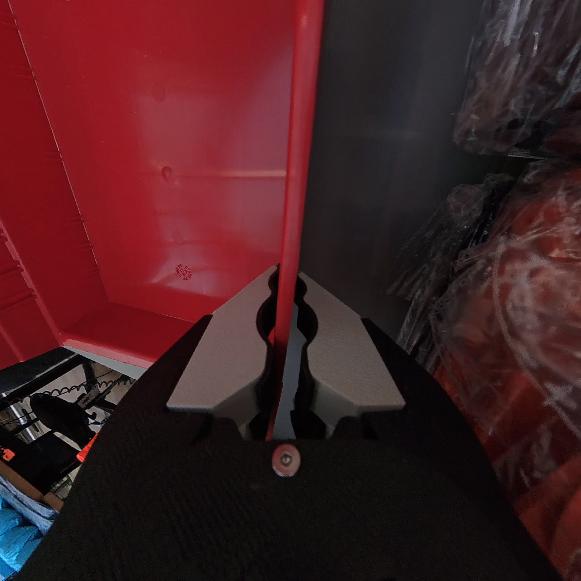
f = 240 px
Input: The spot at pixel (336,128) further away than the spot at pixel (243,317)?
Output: Yes
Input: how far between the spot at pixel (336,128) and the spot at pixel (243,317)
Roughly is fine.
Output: 6 inches
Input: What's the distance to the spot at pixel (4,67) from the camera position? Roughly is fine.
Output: 6 inches
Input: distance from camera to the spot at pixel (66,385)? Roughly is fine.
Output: 108 inches
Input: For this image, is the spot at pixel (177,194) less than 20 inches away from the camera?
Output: Yes
